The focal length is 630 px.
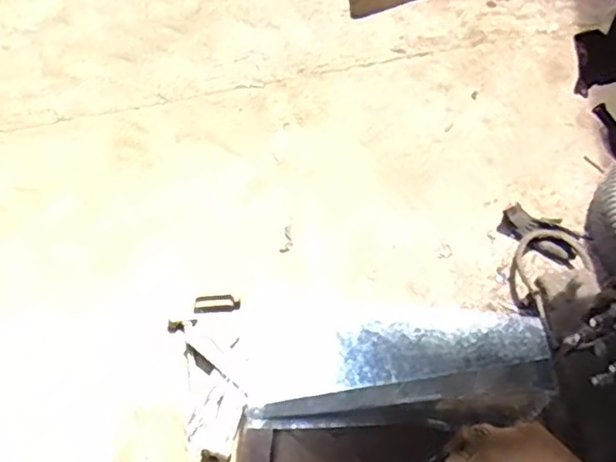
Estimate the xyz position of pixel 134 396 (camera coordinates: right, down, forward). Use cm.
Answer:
(-38.7, 36.8, 140.9)

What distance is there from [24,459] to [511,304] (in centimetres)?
117.2

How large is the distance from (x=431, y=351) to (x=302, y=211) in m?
0.573

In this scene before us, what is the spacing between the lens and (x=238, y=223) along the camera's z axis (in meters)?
1.651

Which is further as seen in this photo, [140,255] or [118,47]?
[118,47]

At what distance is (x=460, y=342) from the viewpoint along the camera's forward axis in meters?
1.262

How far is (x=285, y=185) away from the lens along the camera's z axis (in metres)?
1.700

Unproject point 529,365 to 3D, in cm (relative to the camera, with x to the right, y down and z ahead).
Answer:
(44.0, 26.7, 126.0)

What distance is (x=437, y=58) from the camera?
76.17 inches

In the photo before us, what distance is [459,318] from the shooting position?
1.475 metres

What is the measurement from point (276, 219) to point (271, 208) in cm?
3.4

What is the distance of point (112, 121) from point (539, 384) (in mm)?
1297

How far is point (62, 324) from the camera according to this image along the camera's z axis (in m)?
1.472

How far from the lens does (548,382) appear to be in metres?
1.285

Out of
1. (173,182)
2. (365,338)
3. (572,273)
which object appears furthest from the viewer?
(173,182)

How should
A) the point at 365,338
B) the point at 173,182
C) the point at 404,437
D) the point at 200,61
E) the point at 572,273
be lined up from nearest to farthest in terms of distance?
1. the point at 365,338
2. the point at 404,437
3. the point at 572,273
4. the point at 173,182
5. the point at 200,61

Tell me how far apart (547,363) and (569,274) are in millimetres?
353

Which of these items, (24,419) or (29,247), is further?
(29,247)

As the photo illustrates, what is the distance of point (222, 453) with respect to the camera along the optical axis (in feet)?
4.476

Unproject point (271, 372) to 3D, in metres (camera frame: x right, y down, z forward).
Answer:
(-0.085, 0.327, 1.462)

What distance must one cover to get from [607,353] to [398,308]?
0.541m

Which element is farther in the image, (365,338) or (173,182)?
(173,182)

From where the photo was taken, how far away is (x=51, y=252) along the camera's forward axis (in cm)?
155.8
